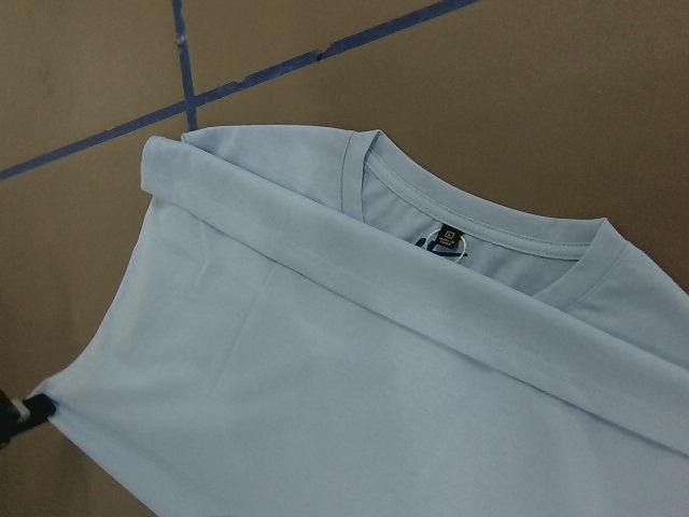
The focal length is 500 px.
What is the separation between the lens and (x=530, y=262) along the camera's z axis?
1.034 feet

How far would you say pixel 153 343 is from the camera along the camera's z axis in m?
0.411

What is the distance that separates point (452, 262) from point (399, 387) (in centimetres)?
9.0

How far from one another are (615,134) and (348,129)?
6.93 inches

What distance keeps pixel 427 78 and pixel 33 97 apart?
0.415m

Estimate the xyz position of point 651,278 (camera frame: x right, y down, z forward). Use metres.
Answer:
(0.176, 0.012, 0.286)

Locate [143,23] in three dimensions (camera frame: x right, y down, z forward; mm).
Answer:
(-186, -215, 458)

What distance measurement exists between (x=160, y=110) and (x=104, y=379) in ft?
0.780

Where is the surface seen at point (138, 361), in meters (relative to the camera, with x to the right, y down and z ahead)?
(-0.172, 0.087, 0.413)

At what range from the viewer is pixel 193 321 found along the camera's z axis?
0.399 meters

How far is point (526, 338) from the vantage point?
30.2 centimetres

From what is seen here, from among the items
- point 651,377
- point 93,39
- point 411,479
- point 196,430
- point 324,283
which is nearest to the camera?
point 651,377

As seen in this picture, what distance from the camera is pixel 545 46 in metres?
0.320

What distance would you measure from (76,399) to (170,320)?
0.111 m

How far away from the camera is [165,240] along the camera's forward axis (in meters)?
0.418

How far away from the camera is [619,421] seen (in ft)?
0.930

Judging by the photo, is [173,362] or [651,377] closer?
[651,377]

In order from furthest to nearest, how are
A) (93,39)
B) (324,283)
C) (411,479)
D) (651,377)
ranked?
(93,39) > (324,283) > (411,479) > (651,377)

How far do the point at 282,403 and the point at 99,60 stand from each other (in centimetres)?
36.9

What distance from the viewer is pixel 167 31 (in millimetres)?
445

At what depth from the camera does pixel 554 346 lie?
29.5cm

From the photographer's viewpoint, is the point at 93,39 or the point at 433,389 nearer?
the point at 433,389

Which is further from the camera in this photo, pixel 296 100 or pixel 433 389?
pixel 296 100
